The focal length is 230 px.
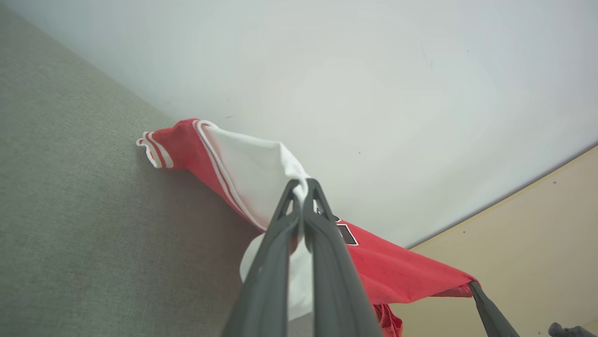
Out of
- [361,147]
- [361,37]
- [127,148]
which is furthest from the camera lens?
[361,147]

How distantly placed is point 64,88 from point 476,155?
3.525ft

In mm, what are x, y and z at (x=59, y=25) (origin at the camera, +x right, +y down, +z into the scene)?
(-439, -255, 393)

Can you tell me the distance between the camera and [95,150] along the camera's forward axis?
8.85 inches

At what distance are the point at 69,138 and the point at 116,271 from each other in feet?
0.439

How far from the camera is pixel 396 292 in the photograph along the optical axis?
0.885 feet

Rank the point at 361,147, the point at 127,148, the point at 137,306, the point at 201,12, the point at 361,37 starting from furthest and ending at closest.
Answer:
1. the point at 361,147
2. the point at 361,37
3. the point at 201,12
4. the point at 127,148
5. the point at 137,306

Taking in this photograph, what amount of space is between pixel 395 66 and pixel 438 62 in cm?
12.1

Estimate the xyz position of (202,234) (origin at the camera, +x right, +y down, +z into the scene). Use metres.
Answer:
(-0.114, 0.086, 0.273)

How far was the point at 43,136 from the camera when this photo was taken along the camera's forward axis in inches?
7.54

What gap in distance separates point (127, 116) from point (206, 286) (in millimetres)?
228

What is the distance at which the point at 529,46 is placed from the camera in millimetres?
600

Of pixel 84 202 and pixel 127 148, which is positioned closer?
pixel 84 202

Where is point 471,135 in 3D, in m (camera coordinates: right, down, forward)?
(0.607, -0.094, 0.776)

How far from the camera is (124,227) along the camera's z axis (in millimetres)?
208

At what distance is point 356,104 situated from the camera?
0.618m

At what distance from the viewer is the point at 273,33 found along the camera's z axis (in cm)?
47.2

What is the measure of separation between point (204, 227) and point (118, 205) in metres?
0.097

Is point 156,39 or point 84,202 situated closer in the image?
point 84,202

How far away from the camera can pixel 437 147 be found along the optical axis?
2.569 feet

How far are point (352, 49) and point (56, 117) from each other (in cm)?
52.4

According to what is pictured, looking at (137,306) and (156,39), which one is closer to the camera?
(137,306)

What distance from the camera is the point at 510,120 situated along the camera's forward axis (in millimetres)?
740
